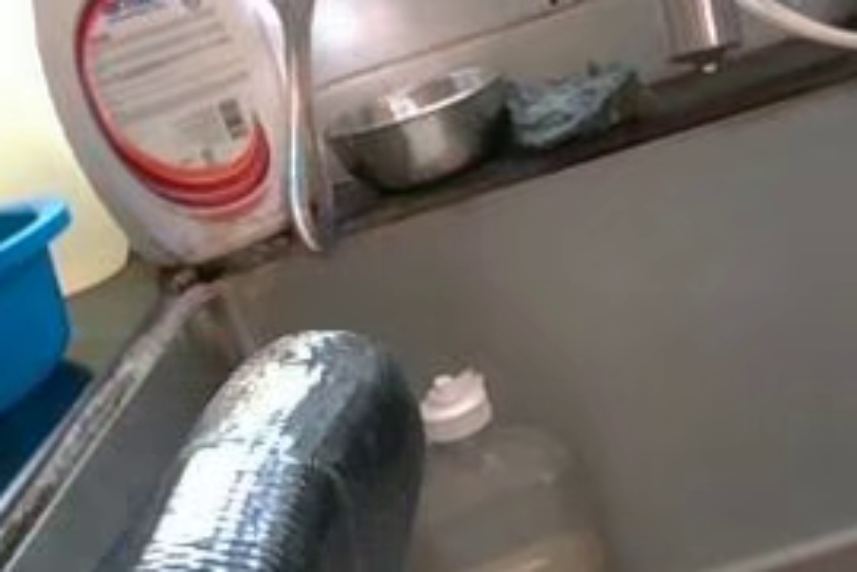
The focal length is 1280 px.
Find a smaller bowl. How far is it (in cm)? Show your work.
Location: (426, 131)
Opposite edges: (339, 162), (502, 107)
Size in the image = sqrt((502 - 339)**2 + (162 - 107)**2) = 172 px
Physical size ~ 7.4 cm
Depth = focal length * physical size / size in the image = 1280 * 7.4 / 172 = 55.1 cm
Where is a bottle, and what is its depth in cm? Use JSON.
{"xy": [509, 554], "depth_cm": 53.4}
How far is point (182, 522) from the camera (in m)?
0.068
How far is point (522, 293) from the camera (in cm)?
56.5
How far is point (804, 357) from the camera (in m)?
0.582
